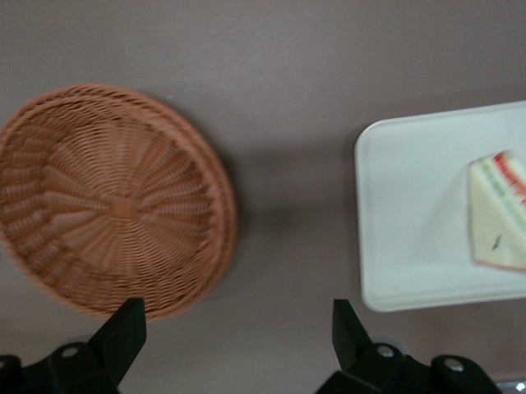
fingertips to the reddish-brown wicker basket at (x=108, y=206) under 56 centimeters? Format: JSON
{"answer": true}

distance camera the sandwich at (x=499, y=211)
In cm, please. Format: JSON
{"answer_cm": 41}

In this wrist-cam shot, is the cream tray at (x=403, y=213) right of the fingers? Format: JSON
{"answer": true}

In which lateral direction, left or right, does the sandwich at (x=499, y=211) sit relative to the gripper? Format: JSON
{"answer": "right"}

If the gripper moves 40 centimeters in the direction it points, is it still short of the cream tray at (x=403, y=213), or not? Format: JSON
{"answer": false}

